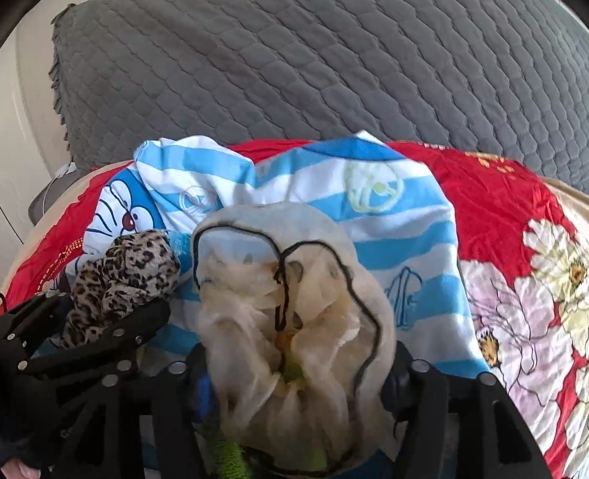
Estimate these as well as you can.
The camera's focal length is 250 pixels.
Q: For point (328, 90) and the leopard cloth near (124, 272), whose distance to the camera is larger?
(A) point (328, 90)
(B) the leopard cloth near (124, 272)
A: (A) point (328, 90)
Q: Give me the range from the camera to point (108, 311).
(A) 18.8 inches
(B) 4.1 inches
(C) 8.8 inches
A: (B) 4.1 inches
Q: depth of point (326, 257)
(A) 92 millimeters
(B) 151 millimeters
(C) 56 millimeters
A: (A) 92 millimeters
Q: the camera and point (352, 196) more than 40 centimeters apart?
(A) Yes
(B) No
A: (B) No
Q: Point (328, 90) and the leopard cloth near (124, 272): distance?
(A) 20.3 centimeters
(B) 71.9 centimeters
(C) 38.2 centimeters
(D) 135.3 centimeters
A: (C) 38.2 centimeters
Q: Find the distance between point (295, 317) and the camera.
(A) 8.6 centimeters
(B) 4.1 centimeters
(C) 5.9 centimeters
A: (A) 8.6 centimeters
